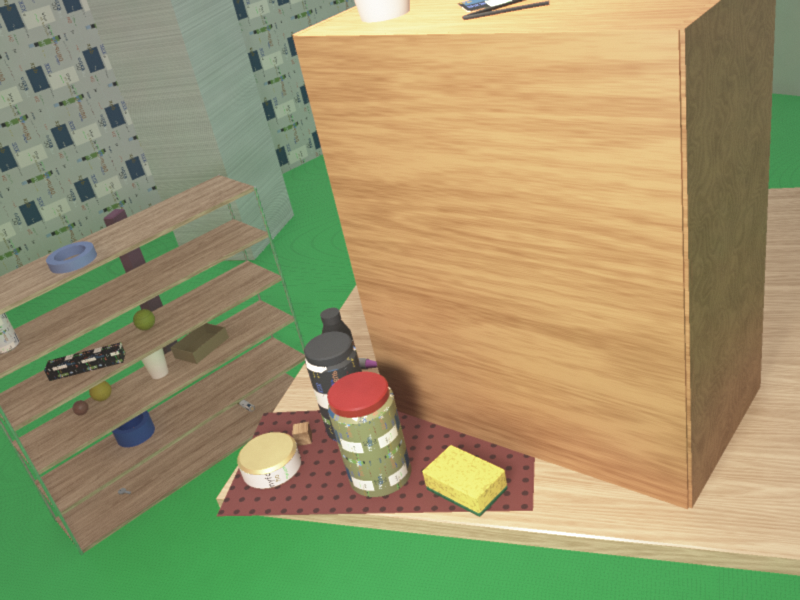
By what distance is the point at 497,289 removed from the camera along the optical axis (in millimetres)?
962

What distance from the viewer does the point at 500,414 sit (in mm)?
1078

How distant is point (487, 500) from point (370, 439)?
0.535 ft

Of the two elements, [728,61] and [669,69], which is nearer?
[669,69]

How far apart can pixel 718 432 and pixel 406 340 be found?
1.349 feet

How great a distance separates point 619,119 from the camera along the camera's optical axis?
753mm

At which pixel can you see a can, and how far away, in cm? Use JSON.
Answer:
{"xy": [269, 460], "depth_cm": 112.6}

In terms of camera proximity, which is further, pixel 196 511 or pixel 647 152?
pixel 196 511

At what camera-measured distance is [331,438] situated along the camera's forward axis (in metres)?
1.184

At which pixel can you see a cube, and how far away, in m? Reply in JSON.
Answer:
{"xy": [302, 433], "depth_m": 1.185}

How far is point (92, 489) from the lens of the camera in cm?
210.8

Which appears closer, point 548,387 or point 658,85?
point 658,85

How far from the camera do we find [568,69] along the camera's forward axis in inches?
29.83

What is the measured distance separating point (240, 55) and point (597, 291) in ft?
9.072

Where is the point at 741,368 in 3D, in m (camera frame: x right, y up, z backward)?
(0.424, -0.085, -1.017)

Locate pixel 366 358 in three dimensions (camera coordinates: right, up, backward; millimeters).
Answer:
(-54, -95, -1325)

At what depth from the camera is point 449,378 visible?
110.5 cm

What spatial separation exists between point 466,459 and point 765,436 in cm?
37.8

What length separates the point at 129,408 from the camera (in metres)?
2.142
